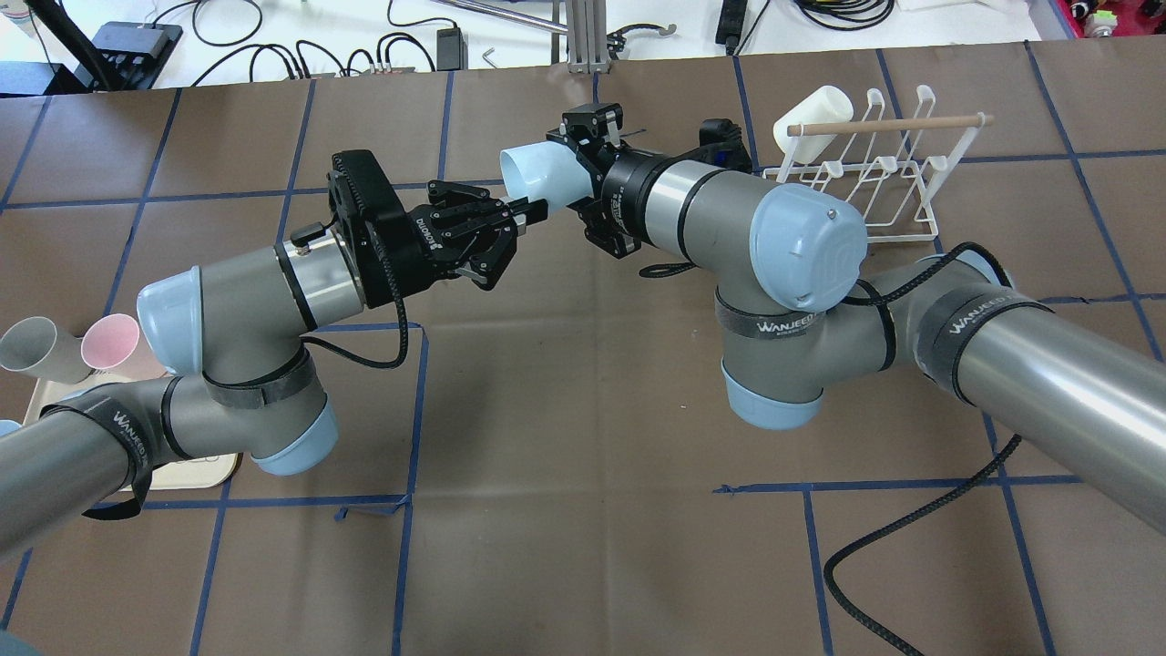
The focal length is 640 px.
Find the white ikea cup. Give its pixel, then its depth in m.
(824, 104), 0.817 m
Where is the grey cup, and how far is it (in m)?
(33, 345), 0.859 m
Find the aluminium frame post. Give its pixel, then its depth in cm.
(587, 19), 97.1 cm
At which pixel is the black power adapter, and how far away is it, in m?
(452, 49), 1.202 m
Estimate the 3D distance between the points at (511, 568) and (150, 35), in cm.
124.5
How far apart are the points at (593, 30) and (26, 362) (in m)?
0.92
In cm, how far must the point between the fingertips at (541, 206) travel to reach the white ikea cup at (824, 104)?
44.3
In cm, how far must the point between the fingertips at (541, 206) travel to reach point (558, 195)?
2.0
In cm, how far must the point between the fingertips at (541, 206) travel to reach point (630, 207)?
12.5
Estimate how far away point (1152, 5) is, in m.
1.15
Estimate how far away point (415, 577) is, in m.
0.76
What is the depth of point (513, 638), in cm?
72.3
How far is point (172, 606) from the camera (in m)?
0.76
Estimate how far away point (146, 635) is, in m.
0.75
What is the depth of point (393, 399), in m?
0.85
